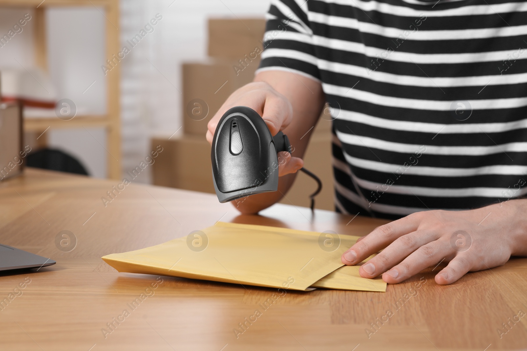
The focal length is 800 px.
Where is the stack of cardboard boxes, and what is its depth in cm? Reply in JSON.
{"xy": [207, 102], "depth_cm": 176.6}
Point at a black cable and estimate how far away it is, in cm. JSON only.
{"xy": [318, 189], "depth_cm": 92.6}
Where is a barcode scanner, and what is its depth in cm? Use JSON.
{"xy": [247, 156], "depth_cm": 72.0}
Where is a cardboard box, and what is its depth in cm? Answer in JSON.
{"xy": [199, 175], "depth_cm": 176.5}
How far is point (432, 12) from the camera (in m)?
0.936
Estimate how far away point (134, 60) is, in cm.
226.8
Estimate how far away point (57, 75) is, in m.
1.902
